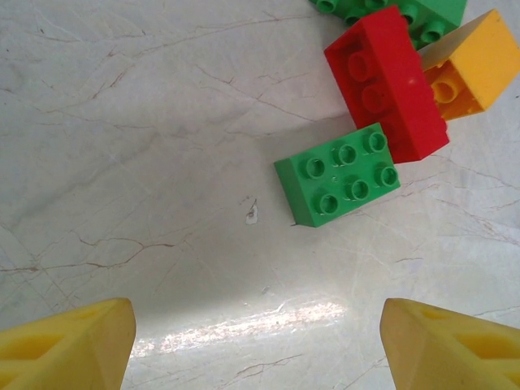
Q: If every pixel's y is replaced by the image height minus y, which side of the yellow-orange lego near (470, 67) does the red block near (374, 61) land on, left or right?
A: Left.
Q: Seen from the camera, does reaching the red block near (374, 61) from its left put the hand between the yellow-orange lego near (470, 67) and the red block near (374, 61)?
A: No.
